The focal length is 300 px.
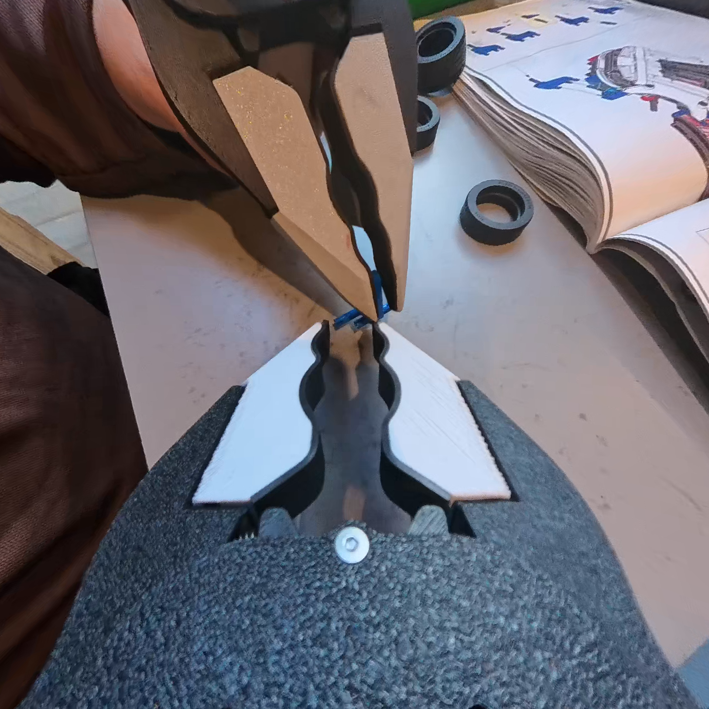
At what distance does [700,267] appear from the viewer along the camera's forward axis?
152 millimetres

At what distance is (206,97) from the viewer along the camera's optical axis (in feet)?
0.305

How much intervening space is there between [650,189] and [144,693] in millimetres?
284

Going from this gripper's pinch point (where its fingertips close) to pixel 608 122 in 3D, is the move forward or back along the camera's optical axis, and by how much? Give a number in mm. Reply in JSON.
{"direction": "forward", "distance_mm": 28}

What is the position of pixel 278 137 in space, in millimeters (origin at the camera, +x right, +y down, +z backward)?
(-26, -75, -102)

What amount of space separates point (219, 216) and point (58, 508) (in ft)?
0.640

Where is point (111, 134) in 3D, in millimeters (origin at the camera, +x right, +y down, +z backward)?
(-138, -125, -169)

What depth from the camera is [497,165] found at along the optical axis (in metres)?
0.219

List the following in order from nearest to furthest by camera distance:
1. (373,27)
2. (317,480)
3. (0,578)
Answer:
(317,480) → (373,27) → (0,578)

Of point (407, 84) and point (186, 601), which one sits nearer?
point (186, 601)

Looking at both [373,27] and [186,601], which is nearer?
[186,601]

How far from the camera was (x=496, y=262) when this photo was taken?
0.626 ft

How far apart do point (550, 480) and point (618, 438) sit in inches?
5.02

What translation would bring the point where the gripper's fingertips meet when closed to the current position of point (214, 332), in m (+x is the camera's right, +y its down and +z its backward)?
(-0.081, 0.001, -0.021)

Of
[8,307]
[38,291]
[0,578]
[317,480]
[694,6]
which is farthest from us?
[694,6]

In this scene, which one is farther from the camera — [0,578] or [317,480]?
[0,578]

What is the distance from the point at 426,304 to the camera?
18.1cm

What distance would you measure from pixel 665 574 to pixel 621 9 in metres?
0.419

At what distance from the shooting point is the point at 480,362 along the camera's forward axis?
0.168 metres

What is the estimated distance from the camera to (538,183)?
206 millimetres

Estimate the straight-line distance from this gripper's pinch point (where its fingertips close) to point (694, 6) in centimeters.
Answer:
40.0

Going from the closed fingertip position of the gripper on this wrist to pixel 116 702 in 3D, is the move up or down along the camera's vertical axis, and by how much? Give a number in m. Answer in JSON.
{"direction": "down", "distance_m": 0.057}

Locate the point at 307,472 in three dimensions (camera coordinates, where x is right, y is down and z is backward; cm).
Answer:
(-1.1, 2.8, -7.0)

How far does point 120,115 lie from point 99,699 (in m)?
0.228

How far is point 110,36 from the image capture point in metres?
0.127

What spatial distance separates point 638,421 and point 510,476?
0.476ft

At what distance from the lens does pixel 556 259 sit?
0.191m
